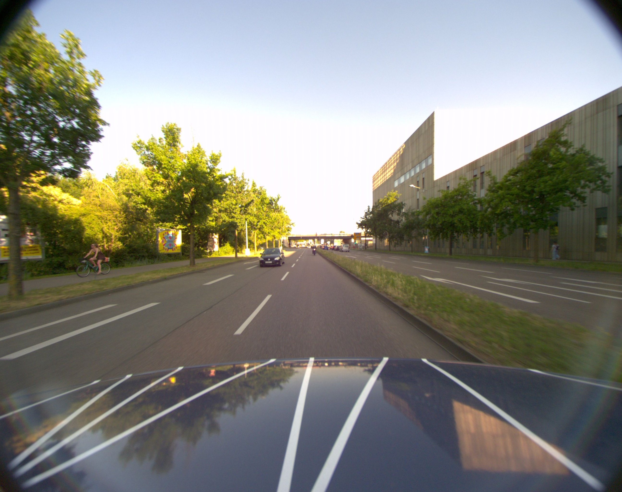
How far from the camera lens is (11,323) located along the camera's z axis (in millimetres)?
5271

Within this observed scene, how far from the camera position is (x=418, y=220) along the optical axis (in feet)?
117

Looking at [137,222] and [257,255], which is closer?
[137,222]

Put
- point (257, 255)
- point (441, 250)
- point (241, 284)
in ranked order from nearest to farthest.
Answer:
point (241, 284) → point (257, 255) → point (441, 250)

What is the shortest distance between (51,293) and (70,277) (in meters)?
5.25

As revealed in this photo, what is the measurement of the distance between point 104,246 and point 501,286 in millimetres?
24961

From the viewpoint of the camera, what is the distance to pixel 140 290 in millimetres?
9189

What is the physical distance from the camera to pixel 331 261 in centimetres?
1854

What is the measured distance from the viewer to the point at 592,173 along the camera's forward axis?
1356 centimetres

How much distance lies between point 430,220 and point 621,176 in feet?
48.0

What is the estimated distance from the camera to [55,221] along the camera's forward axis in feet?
44.9

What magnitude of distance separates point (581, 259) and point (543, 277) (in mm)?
15486

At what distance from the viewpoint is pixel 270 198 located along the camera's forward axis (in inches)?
1327

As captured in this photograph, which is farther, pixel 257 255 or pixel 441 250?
pixel 441 250

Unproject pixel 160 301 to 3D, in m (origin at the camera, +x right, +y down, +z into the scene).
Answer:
(-4.96, 1.72, 7.14)

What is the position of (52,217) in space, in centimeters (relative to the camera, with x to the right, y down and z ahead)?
(-1610, -194, 1352)

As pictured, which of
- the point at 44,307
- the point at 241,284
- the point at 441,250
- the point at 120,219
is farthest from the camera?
the point at 441,250

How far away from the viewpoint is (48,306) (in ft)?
20.5

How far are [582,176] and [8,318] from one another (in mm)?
26356

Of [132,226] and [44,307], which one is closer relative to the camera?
[44,307]

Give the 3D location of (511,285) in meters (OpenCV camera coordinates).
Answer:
(7.57, 1.41, 8.32)

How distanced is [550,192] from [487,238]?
1691cm

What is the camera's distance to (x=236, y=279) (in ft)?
37.0
